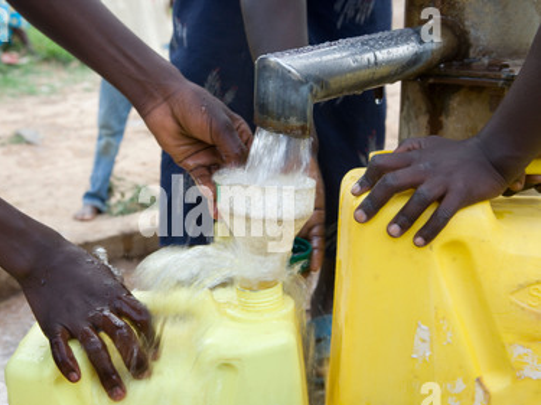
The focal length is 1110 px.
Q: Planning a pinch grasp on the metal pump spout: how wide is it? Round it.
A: Around 2 in.
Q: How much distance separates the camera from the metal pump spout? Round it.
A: Around 45 in.
